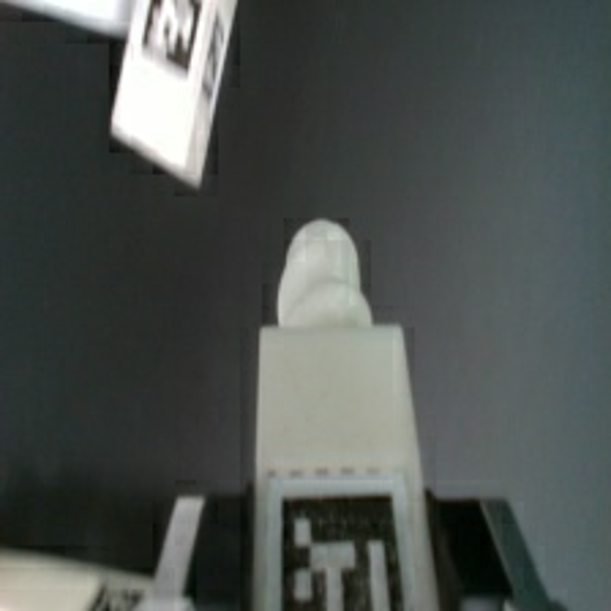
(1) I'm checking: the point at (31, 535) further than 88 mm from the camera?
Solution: yes
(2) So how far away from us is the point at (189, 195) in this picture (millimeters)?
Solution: 208 mm
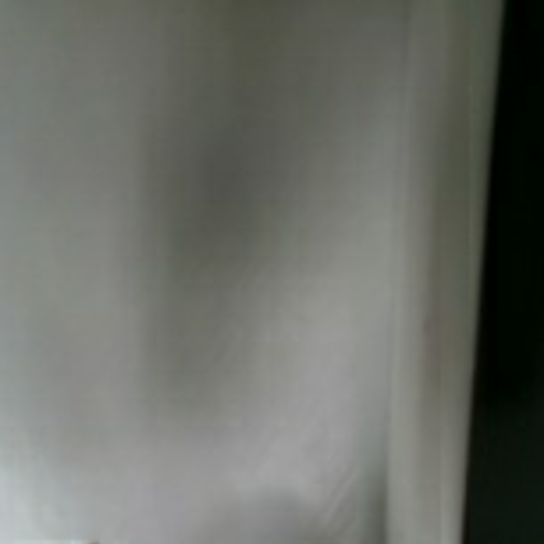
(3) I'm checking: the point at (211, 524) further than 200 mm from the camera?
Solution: no
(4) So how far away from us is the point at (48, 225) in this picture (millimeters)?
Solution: 108 mm
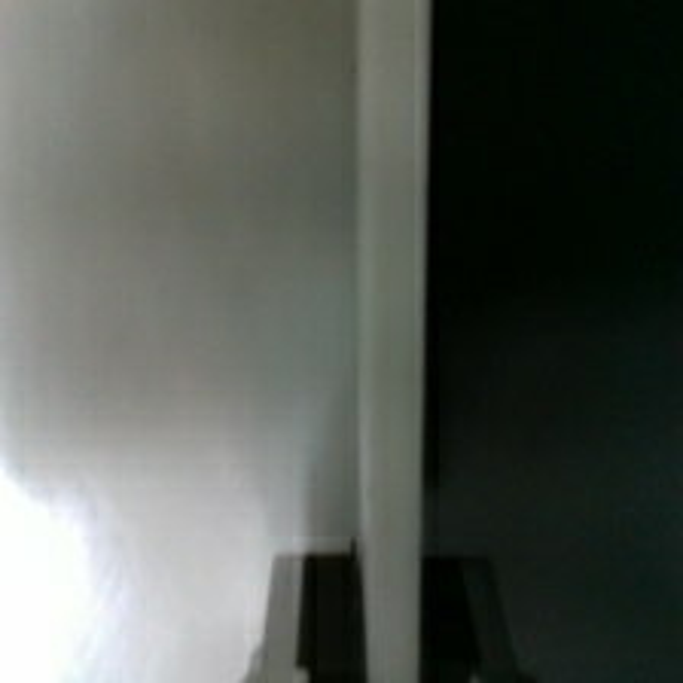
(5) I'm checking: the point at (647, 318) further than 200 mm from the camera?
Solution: no
